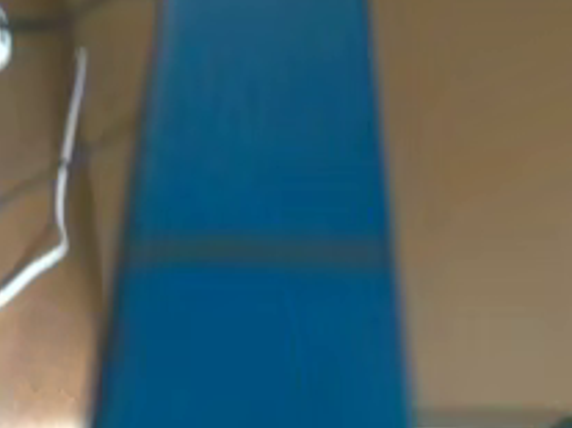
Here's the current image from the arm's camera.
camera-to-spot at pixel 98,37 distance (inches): 38.4
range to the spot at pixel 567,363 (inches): 42.1
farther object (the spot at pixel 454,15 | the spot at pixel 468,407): spot at pixel 468,407
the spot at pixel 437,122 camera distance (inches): 38.3
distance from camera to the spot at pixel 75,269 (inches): 37.9
